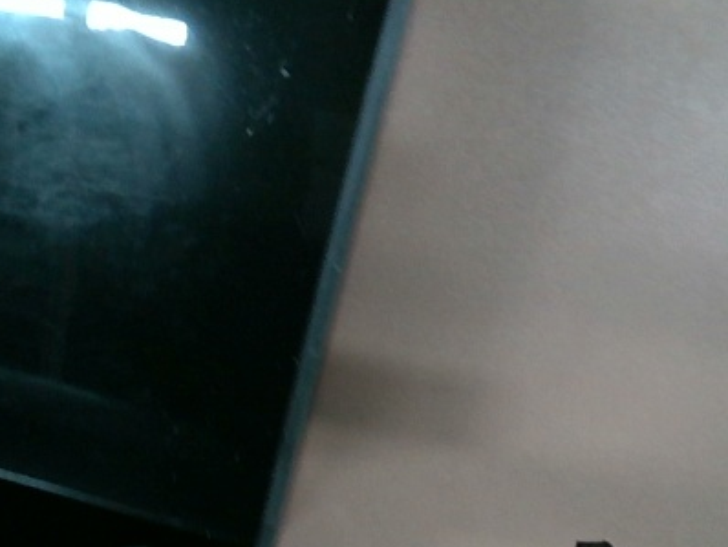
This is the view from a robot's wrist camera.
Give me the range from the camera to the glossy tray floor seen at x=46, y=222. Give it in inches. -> About 10.1 in from the camera.
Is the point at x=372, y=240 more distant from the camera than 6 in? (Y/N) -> Y
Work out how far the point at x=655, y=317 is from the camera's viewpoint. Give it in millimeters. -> That's 245 mm.
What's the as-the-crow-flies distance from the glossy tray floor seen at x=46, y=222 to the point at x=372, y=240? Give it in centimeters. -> About 11.4 cm.
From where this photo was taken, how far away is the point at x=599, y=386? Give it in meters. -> 0.252 m from the camera.
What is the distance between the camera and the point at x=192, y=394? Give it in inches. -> About 10.2 in from the camera.
